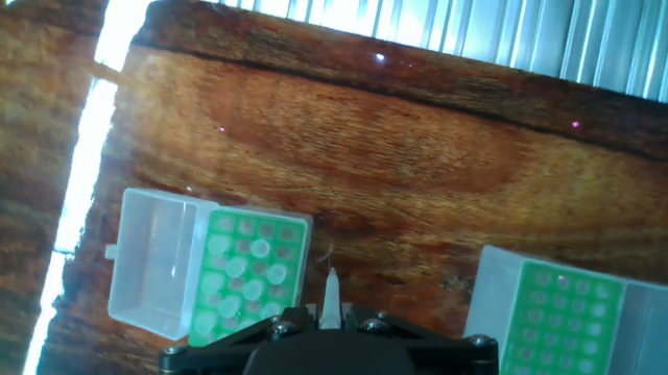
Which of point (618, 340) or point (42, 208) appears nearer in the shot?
point (618, 340)

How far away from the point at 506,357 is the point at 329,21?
39.6 centimetres

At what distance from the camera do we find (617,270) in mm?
546

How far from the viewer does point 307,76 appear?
1.777ft

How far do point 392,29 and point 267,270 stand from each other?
1.031 feet

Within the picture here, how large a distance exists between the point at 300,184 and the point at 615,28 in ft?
1.336

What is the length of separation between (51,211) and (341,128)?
13.57 inches

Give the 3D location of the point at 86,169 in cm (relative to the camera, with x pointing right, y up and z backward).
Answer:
(-28.6, 1.6, -54.1)

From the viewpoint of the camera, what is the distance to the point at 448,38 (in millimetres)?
545

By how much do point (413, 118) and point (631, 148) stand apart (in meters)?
0.253

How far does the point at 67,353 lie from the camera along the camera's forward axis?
54.2 centimetres

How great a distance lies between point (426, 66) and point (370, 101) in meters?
0.077

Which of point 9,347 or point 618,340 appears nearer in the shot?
point 618,340

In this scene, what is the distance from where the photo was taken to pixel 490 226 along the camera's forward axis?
0.544 m

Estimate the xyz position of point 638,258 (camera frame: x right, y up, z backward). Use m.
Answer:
(0.347, -0.087, -0.546)

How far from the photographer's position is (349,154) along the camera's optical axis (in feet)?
1.780

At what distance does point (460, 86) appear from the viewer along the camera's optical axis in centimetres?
54.3

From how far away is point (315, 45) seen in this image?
542 mm

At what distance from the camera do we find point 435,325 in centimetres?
54.4

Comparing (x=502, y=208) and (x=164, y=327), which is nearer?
(x=164, y=327)

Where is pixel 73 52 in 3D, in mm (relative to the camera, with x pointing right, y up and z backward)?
(-300, 149, -540)
